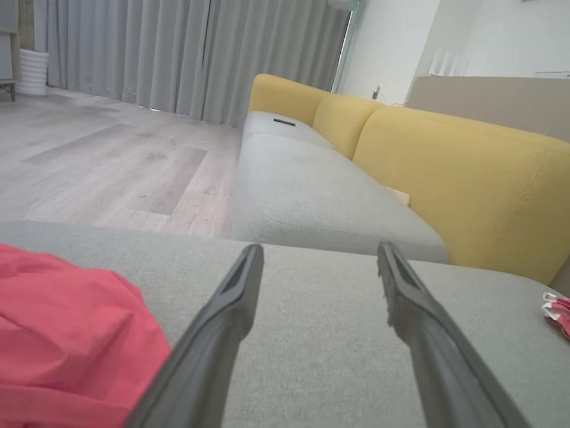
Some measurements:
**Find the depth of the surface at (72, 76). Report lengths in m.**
Roughly 3.279 meters.

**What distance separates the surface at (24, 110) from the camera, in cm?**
Roughly 218.7 centimeters.

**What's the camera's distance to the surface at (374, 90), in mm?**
Roughly 2328 millimeters.

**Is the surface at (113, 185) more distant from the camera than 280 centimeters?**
No.

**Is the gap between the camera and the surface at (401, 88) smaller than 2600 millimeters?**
Yes.

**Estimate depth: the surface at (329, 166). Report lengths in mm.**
Roughly 1102 millimeters.

